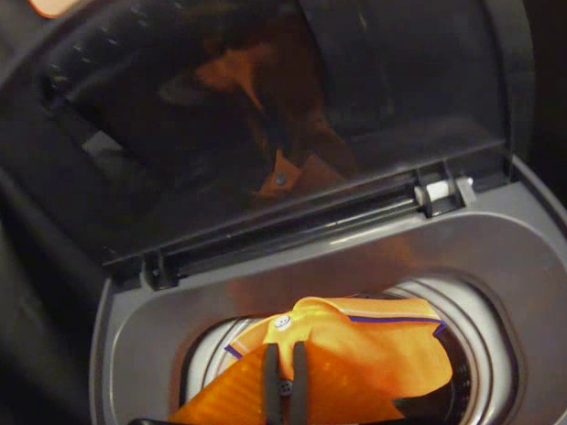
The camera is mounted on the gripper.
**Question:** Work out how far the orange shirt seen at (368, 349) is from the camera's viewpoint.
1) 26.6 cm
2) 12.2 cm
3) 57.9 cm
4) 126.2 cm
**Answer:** 2) 12.2 cm

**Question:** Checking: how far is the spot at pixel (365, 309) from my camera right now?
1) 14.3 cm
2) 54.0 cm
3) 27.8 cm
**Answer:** 1) 14.3 cm

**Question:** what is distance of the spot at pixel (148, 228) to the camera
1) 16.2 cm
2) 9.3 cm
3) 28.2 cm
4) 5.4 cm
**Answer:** 3) 28.2 cm

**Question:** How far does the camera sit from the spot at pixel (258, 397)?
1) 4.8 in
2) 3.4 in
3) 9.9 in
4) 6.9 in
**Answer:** 2) 3.4 in

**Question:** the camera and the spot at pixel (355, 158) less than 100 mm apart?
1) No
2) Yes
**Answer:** 1) No

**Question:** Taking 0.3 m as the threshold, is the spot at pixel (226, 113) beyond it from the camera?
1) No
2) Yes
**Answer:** 1) No

